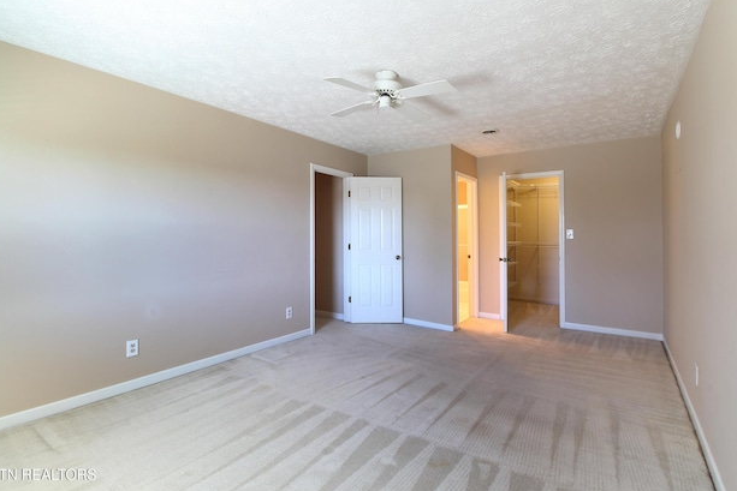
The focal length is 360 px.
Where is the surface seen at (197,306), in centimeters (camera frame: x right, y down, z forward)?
(-156, 56, 334)

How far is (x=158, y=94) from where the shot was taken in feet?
9.90

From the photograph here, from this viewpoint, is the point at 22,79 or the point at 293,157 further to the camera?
the point at 293,157

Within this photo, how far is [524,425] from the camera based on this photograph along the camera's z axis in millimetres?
2327

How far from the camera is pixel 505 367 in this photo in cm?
335

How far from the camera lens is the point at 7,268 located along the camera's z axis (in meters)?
2.33

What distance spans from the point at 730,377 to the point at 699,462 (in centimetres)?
68

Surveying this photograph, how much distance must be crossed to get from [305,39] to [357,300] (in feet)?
11.6

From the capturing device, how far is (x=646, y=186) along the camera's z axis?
425 cm

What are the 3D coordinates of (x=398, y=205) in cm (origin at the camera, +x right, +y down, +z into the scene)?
(42, -55, 505)

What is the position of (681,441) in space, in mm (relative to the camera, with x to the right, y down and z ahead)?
(1853, 1160, 2140)

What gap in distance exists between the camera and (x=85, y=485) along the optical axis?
182 cm

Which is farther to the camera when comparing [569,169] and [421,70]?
[569,169]

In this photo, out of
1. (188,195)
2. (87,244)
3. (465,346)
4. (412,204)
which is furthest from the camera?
(412,204)

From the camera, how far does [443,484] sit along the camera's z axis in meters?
1.79

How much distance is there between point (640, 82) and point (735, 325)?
205cm

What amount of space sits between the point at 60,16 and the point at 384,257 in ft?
12.7

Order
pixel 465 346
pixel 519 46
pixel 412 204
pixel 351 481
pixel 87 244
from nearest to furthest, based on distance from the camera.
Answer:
1. pixel 351 481
2. pixel 519 46
3. pixel 87 244
4. pixel 465 346
5. pixel 412 204

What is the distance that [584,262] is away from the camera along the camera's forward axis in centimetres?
466

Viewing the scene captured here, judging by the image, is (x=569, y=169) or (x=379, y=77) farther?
(x=569, y=169)

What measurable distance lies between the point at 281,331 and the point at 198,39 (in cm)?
296

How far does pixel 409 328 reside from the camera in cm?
478

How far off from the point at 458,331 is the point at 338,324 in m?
1.61
